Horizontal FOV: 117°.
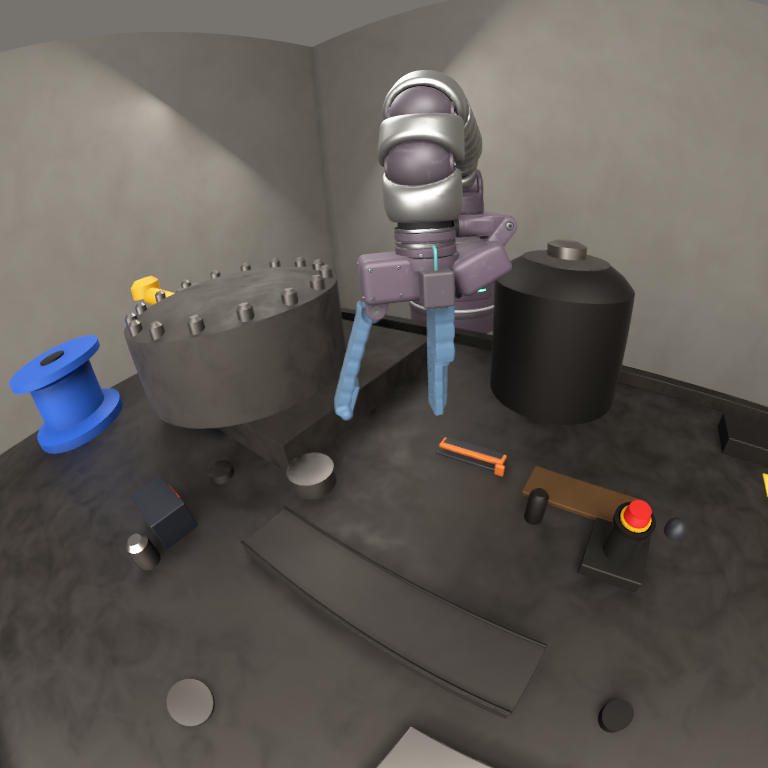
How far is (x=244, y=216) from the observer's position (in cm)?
245.9

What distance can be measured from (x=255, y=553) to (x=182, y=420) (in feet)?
0.962

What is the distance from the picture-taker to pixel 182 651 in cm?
30.3

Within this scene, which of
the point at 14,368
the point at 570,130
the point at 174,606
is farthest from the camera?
the point at 570,130

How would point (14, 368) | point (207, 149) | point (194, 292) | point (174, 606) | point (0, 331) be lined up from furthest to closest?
point (207, 149)
point (14, 368)
point (0, 331)
point (194, 292)
point (174, 606)

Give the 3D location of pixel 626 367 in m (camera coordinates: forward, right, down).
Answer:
(0.692, 0.519, -0.035)

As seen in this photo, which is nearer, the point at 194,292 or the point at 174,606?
the point at 174,606

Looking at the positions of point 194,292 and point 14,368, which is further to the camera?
point 14,368

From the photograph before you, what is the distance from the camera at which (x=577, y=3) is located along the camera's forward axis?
118.6 centimetres

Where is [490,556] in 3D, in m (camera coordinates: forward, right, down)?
(0.404, 0.126, 0.205)

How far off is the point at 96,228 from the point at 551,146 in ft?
9.082

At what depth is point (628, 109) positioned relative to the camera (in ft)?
4.666

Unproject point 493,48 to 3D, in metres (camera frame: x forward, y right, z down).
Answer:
(1.657, 0.697, -2.135)

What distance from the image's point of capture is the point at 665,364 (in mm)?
1985

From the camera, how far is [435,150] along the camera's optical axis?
0.299 meters

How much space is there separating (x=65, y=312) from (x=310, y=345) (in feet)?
6.658

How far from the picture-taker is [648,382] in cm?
65.3

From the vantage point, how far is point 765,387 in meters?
1.538

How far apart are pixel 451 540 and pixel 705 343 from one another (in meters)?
2.375

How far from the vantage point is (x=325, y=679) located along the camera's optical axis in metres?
0.288

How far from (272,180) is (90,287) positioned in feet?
5.153

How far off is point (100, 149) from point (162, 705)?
2.543 metres

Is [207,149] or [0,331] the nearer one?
[0,331]
